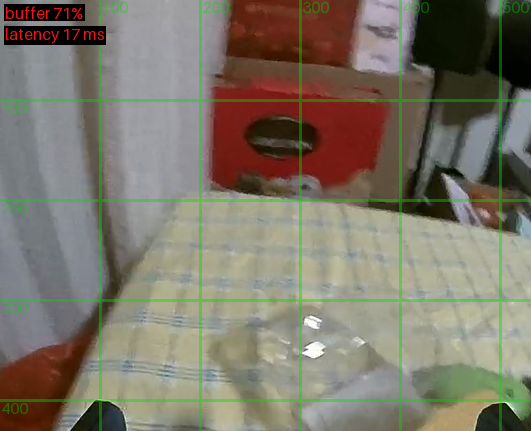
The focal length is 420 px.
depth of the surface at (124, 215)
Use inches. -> 16 inches.
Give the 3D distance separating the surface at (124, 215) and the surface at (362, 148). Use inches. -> 17 inches.
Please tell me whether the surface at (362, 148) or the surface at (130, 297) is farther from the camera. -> The surface at (362, 148).
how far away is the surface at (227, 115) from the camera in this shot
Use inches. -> 26 inches.
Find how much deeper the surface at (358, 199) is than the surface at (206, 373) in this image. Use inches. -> 19 inches.
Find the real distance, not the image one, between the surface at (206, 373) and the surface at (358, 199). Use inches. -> 21 inches.
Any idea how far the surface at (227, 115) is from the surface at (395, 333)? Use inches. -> 18 inches.
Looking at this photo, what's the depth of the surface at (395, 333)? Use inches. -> 12 inches.
